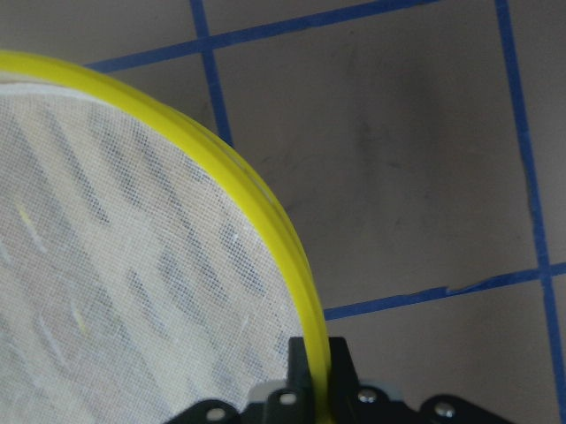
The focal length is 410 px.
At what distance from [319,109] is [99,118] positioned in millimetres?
207

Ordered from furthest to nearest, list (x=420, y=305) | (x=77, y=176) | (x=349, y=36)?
(x=420, y=305), (x=349, y=36), (x=77, y=176)

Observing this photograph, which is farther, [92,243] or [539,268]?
[539,268]

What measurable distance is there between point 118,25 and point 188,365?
0.28 meters

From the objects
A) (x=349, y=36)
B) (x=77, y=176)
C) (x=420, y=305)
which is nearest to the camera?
(x=77, y=176)

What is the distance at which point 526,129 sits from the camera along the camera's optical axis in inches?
12.81

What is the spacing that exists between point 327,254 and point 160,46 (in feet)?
0.70

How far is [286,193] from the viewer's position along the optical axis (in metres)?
0.33

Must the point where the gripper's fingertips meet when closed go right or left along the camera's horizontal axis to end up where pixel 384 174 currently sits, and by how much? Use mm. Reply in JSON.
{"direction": "right", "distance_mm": 67}

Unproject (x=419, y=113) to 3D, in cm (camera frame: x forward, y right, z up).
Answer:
(32.5, 10.4, 7.6)

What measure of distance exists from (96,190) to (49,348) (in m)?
0.07

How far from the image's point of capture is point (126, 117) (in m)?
0.14

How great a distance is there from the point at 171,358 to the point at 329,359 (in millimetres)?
70

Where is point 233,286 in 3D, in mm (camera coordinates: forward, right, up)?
(154, -21, -29)

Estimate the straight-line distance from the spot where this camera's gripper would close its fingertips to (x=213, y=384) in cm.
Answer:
4.2

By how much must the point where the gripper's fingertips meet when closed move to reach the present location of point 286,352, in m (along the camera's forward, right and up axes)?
(-0.008, -0.012, 0.007)

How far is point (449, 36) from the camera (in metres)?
0.32

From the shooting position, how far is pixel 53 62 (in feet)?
0.40

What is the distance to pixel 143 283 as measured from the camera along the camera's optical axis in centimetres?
15.9

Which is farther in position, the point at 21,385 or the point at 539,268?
the point at 539,268

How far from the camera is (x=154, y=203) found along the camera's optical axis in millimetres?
152

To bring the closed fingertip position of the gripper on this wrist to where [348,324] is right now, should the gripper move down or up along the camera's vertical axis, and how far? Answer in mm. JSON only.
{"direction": "down", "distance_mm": 37}

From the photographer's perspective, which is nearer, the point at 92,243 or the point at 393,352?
the point at 92,243

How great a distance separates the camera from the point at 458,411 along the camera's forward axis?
10.3 centimetres

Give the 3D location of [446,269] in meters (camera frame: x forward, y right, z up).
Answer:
(0.338, 0.130, -0.050)

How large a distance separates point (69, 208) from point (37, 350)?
6.2cm

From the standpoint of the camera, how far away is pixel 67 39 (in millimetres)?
322
